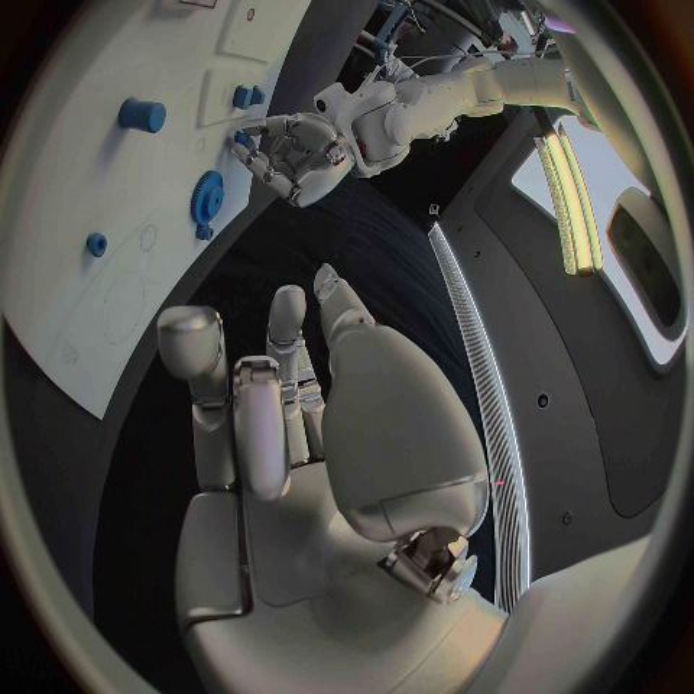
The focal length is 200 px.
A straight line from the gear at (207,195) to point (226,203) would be 0.08m long.
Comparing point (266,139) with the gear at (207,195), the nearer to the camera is the gear at (207,195).
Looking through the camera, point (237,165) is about 0.23m away.
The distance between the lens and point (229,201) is 0.25m.
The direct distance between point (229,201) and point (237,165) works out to 0.05m.
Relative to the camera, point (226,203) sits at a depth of 0.25m.
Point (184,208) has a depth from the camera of 0.16m.
